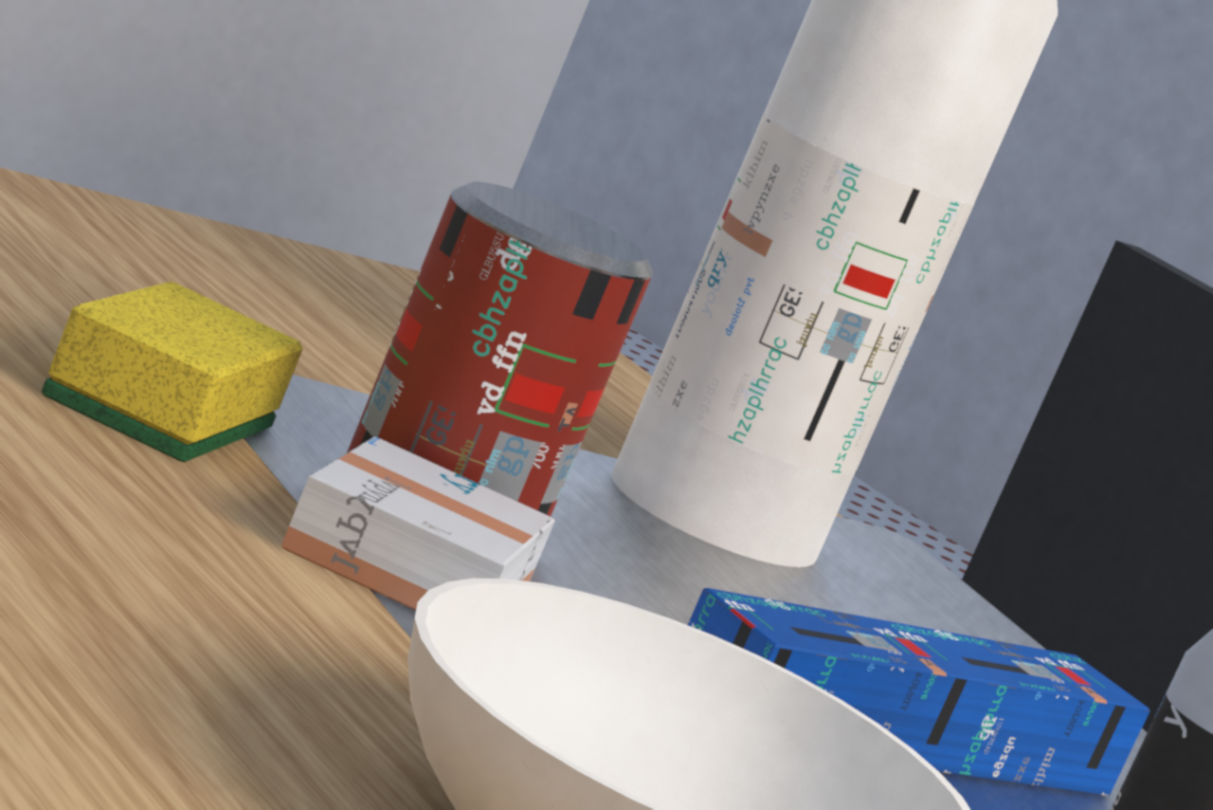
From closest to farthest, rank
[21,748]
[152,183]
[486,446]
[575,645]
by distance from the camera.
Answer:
[21,748] → [575,645] → [486,446] → [152,183]

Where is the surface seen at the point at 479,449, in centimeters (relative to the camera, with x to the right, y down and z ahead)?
(-4.3, 1.5, 103.2)

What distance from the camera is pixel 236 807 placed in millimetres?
759

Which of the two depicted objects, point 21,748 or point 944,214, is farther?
point 944,214

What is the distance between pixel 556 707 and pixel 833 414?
0.340 metres

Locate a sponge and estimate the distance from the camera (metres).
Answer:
(171, 369), 1.003 metres

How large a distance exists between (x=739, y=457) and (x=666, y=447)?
0.030m

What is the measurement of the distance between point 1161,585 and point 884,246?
53.2 cm

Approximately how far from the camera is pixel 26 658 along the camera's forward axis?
0.796 metres

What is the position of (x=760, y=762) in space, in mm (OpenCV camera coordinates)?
(43, 100, 865)

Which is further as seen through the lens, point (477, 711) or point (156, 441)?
point (156, 441)

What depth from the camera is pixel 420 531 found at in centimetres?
95.4

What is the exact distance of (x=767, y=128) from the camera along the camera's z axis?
1.172 meters

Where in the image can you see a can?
(507,341)

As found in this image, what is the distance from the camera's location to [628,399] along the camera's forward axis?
1357 mm

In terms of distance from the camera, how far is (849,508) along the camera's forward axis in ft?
17.617

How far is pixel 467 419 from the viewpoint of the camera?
103.0cm

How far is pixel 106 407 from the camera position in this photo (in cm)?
101.1

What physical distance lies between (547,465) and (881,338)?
0.181 m
